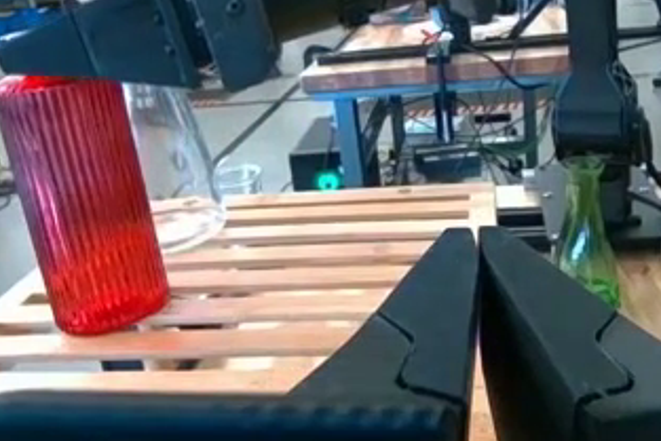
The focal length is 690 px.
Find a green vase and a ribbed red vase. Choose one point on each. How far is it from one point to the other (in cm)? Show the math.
Green vase: at (581, 252), depth ≈ 58.2 cm
Ribbed red vase: at (62, 114), depth ≈ 28.7 cm
Offset across the image ≈ 30.7 cm
Depth offset = 58.2 − 28.7 = 29.5 cm
Total distance = √(offset across the image² + depth offset²) = √(30.7² + 29.5²) = 42.6 cm
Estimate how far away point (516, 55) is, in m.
1.67
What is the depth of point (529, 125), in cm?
290.0
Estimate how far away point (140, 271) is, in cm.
31.6
